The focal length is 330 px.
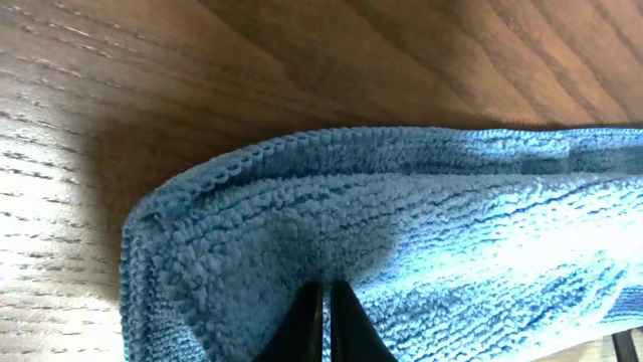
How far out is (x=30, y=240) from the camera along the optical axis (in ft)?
0.23

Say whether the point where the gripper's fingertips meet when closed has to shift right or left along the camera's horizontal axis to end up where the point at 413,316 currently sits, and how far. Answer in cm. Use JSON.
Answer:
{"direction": "right", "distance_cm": 3.2}

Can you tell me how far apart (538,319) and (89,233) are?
6.67 inches

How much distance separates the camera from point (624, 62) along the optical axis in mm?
134

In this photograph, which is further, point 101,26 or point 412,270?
point 412,270

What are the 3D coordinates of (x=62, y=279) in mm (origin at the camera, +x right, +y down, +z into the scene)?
(-61, 23, 75)

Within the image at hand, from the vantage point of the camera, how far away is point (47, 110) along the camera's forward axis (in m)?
0.06

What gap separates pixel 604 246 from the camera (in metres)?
0.14

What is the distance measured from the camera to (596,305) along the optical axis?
16.1 cm

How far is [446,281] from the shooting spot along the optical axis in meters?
0.11

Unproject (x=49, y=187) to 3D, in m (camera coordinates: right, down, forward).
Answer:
(-0.057, 0.001, 0.068)

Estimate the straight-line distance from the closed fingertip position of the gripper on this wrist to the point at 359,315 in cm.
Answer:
2.6

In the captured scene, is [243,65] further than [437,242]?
No

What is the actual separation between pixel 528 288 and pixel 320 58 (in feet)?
0.41

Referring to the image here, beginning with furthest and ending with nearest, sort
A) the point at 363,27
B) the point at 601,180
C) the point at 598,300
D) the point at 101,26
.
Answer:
the point at 598,300 > the point at 601,180 > the point at 363,27 > the point at 101,26

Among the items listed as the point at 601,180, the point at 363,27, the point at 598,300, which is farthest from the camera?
the point at 598,300

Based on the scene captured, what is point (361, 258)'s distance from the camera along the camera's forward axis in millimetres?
90

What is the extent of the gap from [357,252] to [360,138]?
31 millimetres

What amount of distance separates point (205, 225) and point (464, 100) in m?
0.09

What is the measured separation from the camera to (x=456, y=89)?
10.3 centimetres

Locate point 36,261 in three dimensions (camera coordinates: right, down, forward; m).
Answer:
(-0.064, 0.018, 0.071)

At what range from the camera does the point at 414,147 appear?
0.10 metres

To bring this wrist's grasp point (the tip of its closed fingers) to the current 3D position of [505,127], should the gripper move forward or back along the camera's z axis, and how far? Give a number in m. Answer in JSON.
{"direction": "forward", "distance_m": 0.023}

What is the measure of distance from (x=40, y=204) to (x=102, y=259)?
18 millimetres

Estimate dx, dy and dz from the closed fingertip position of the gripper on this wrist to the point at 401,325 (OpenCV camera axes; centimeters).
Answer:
(2.8, 1.6, 1.7)

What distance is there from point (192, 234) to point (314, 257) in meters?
0.03

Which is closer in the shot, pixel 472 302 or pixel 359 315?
pixel 359 315
